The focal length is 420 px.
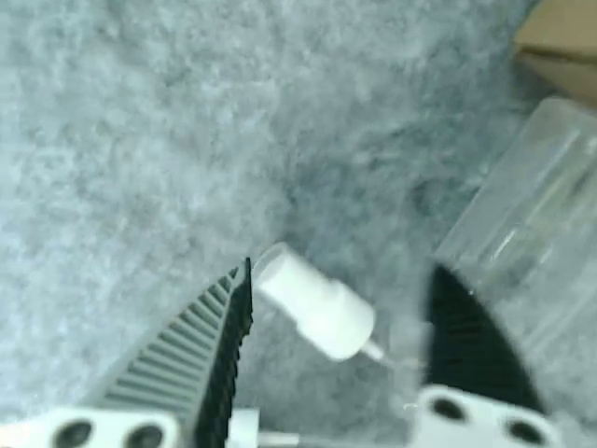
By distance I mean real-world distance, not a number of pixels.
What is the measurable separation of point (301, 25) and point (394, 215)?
0.233 ft

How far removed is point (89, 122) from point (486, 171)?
13.6 cm

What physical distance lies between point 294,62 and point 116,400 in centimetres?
10.7

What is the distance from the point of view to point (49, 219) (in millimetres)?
156

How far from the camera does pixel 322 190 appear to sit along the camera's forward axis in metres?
0.150

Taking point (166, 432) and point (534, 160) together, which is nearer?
point (166, 432)

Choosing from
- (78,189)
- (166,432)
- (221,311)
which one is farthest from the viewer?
(78,189)

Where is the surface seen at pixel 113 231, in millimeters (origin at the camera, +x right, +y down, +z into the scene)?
(-69, 2, 157)

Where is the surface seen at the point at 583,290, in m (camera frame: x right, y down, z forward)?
(0.107, 0.024, 0.158)

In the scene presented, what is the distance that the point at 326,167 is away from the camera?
0.483ft

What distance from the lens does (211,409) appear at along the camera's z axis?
0.278ft

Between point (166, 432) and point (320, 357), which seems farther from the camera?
point (320, 357)

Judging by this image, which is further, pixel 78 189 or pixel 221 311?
pixel 78 189

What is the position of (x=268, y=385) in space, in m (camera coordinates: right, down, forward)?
(-0.013, 0.069, 0.183)

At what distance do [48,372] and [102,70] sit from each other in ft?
0.438

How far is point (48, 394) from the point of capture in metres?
0.190

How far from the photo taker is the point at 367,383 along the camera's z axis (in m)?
0.182

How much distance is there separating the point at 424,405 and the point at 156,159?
115mm

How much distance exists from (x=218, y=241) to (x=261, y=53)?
0.222ft

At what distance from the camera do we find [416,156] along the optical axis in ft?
0.477

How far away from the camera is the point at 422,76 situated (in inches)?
5.37

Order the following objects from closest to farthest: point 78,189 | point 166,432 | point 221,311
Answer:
point 166,432 → point 221,311 → point 78,189

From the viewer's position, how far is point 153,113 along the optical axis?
0.140 m
